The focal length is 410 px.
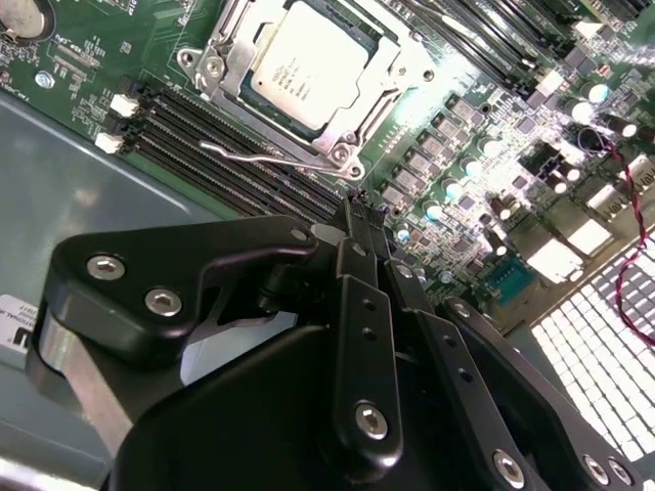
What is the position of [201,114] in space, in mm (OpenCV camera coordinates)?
(-60, -61, 193)

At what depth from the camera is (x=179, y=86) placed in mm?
188

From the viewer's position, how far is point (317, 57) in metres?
0.17

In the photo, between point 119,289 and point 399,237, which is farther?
point 399,237

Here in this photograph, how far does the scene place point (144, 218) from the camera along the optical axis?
0.616 ft

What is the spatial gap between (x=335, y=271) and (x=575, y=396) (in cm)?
13.4

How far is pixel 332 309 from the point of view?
95mm

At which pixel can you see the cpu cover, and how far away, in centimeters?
(227, 50), 17.5 centimeters

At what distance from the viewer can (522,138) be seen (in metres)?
0.20

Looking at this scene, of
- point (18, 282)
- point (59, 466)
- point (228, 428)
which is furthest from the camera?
point (18, 282)

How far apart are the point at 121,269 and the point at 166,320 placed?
1.4 centimetres

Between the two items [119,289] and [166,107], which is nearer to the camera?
[119,289]

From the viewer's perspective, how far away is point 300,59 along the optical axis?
0.571 feet

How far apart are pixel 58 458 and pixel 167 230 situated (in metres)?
0.06

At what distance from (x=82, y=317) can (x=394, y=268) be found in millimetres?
86

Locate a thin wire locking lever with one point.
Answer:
(271, 159)

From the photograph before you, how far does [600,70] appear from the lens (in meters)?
0.18

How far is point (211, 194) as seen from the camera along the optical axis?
213 millimetres

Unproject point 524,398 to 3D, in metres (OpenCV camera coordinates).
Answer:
(0.046, 0.036, 0.093)
